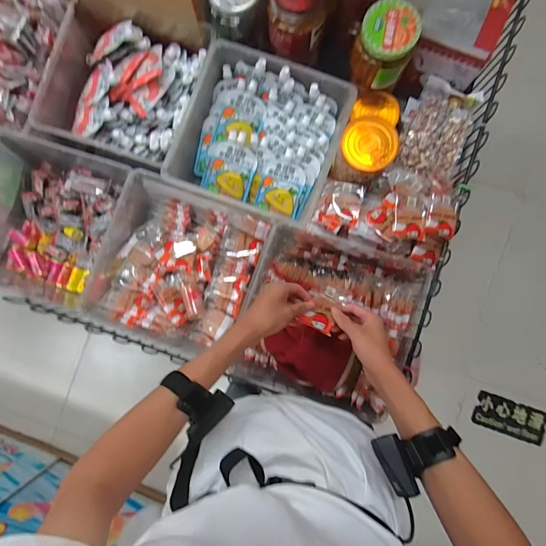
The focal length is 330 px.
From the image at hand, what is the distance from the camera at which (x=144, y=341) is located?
2.089 feet

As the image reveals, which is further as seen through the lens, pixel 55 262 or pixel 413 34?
pixel 55 262

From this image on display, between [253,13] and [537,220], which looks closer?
[253,13]

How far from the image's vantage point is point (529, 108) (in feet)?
6.597

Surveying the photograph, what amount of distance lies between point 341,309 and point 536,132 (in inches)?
87.85

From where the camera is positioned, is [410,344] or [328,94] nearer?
[410,344]

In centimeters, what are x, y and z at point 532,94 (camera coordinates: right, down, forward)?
(151.8, -104.5, 197.9)

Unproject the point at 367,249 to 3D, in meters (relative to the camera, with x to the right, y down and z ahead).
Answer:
(0.181, -0.044, 0.638)

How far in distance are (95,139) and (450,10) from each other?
79.5cm

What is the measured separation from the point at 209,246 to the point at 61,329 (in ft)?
3.911

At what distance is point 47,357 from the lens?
1.512 meters

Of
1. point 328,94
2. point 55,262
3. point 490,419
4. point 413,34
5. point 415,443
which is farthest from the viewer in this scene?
point 490,419

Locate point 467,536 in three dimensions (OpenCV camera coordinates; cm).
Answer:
(20.4, 27.7, 34.7)

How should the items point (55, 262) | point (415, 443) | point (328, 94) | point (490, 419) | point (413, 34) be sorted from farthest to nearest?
point (490, 419)
point (55, 262)
point (328, 94)
point (413, 34)
point (415, 443)

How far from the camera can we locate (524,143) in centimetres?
205.9

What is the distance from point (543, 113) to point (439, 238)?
6.695 feet

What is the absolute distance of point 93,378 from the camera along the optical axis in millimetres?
1495

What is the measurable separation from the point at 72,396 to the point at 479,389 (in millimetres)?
1731

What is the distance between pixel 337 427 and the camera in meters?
0.476

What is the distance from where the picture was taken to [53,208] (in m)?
0.743

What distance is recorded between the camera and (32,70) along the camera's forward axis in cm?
64.7

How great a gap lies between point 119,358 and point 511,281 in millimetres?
1763

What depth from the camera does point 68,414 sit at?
4.727 feet
